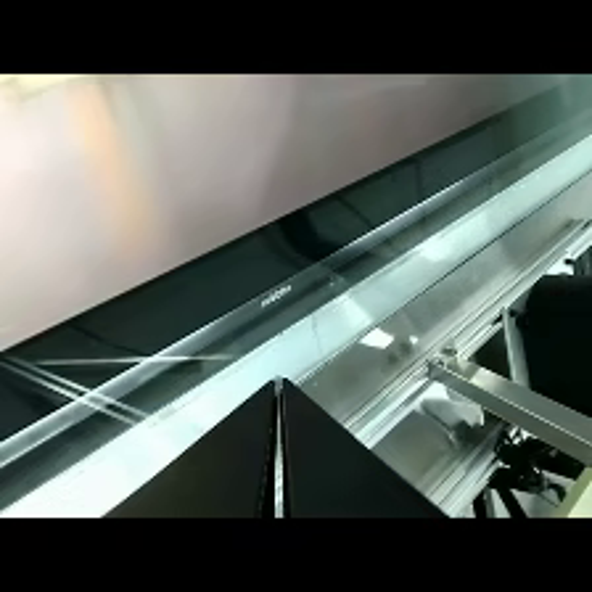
[request] Which object, the spot at pixel 479,136 or the spot at pixel 165,278, has more distance to the camera?
a. the spot at pixel 479,136
b. the spot at pixel 165,278
[reply] a
[request] camera to the spot at pixel 270,352 distance pls
a. 42.0 centimetres
b. 90.3 centimetres
[reply] a
[request] Please tell me the depth of the spot at pixel 167,445 as seen from the camera.
a. 24.2 centimetres
b. 37.1 centimetres
[reply] b
[request] Say whether the spot at pixel 210,91 sits closer to the lens than the spot at pixel 373,228 does.
a. No
b. Yes
[reply] b
[request] I want to know how far the spot at pixel 141,376 is from the camera.
a. 37.3 centimetres
b. 23.8 centimetres
c. 15.1 centimetres
[reply] a
